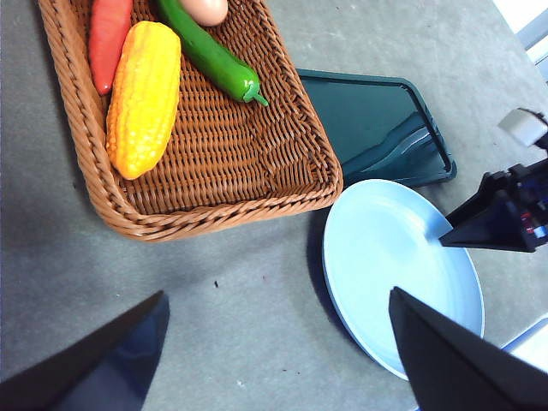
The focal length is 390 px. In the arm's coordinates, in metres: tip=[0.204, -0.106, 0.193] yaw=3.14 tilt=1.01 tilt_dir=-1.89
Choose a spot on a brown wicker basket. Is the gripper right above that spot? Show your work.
Brown wicker basket: at (206, 218)
Spot straight below the gripper: (162, 385)
Gap right in the image ~ -0.001 m
Gap up in the image ~ 0.088 m
Image right, in the arm's axes = (cos(yaw), sin(yaw)) = (cos(3.14), sin(3.14)) = (-1.000, 0.002)
Image up, in the arm's axes = (-sin(yaw), cos(yaw)) = (-0.002, -1.000)
Move = gap right * image right + gap up * image up = -0.001 * (-1.000, 0.002) + 0.088 * (-0.002, -1.000) = (0.001, -0.088) m
New position = tip + move = (0.204, -0.106) + (0.001, -0.088) = (0.205, -0.194) m
Length of the move = sqrt(0.001**2 + (-0.088)**2) = 0.088 m
Lined up (within 0.02 m)? 0.088 >= 0.02, so no
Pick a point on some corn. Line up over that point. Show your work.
Corn: at (144, 96)
Spot straight below the gripper: (162, 385)
Gap right in the image ~ -0.056 m
Gap up in the image ~ 0.173 m
Image right, in the arm's axes = (cos(yaw), sin(yaw)) = (cos(3.14), sin(3.14)) = (-1.000, 0.002)
Image up, in the arm's axes = (-sin(yaw), cos(yaw)) = (-0.002, -1.000)
Move = gap right * image right + gap up * image up = -0.056 * (-1.000, 0.002) + 0.173 * (-0.002, -1.000) = (0.056, -0.173) m
New position = tip + move = (0.204, -0.106) + (0.056, -0.173) = (0.260, -0.279) m
Length of the move = sqrt(0.056**2 + (-0.173)**2) = 0.182 m
Lined up already (within 0.02 m)? 0.182 >= 0.02, so no
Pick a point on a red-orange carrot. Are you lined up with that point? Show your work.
Red-orange carrot: at (110, 35)
Spot straight below the gripper: (162, 385)
Gap right in the image ~ -0.090 m
Gap up in the image ~ 0.235 m
Image right, in the arm's axes = (cos(yaw), sin(yaw)) = (cos(3.14), sin(3.14)) = (-1.000, 0.002)
Image up, in the arm's axes = (-sin(yaw), cos(yaw)) = (-0.002, -1.000)
Move = gap right * image right + gap up * image up = -0.090 * (-1.000, 0.002) + 0.235 * (-0.002, -1.000) = (0.090, -0.235) m
New position = tip + move = (0.204, -0.106) + (0.090, -0.235) = (0.294, -0.341) m
Length of the move = sqrt(0.090**2 + (-0.235)**2) = 0.252 m
Lined up (within 0.02 m)? 0.252 >= 0.02, so no
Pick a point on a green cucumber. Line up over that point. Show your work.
Green cucumber: at (210, 53)
Spot straight below the gripper: (162, 385)
Gap right in the image ~ -0.011 m, ignoring height (the point only appears right of the landing spot because of the viewpoint)
Gap up in the image ~ 0.267 m
Image right, in the arm's axes = (cos(yaw), sin(yaw)) = (cos(3.14), sin(3.14)) = (-1.000, 0.002)
Image up, in the arm's axes = (-sin(yaw), cos(yaw)) = (-0.002, -1.000)
Move = gap right * image right + gap up * image up = -0.011 * (-1.000, 0.002) + 0.267 * (-0.002, -1.000) = (0.010, -0.267) m
New position = tip + move = (0.204, -0.106) + (0.010, -0.267) = (0.214, -0.373) m
Length of the move = sqrt(0.010**2 + (-0.267)**2) = 0.267 m
Lined up already (within 0.02 m)? 0.267 >= 0.02, so no
